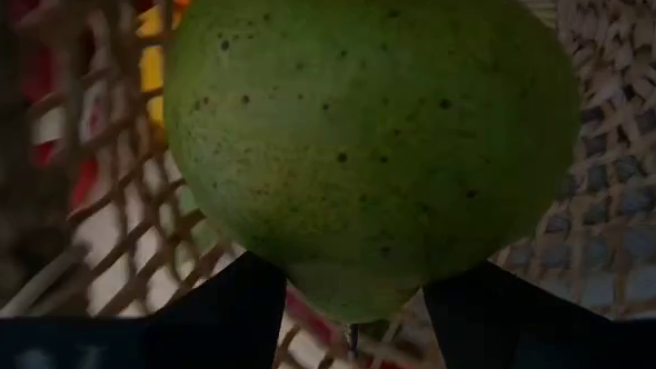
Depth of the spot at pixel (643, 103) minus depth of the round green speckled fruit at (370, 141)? about 13 centimetres
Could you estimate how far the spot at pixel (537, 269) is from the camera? about 22 centimetres
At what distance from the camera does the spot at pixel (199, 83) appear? about 6 centimetres
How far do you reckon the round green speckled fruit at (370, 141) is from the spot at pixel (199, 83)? about 3 centimetres
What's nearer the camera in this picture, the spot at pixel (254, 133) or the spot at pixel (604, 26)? the spot at pixel (254, 133)
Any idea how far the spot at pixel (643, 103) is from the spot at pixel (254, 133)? about 22 centimetres
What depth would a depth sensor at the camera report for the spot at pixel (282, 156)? about 6 centimetres
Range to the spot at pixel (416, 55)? about 5 centimetres
